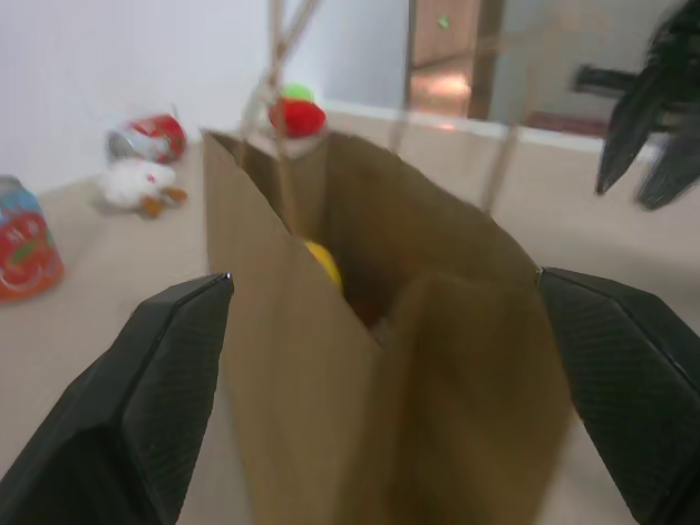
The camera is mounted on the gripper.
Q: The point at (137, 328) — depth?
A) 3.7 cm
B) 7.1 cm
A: B)
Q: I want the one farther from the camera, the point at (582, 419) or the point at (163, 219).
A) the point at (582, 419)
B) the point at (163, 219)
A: B)
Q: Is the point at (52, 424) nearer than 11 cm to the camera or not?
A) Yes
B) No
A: A)
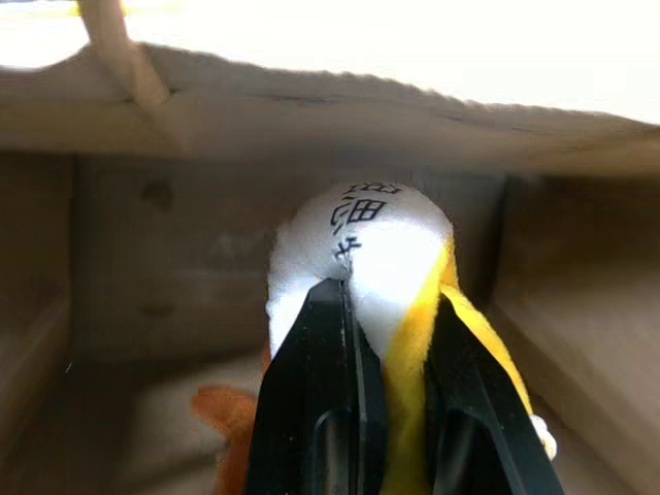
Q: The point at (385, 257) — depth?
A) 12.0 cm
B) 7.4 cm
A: B)
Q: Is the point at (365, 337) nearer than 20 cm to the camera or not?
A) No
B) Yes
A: B)
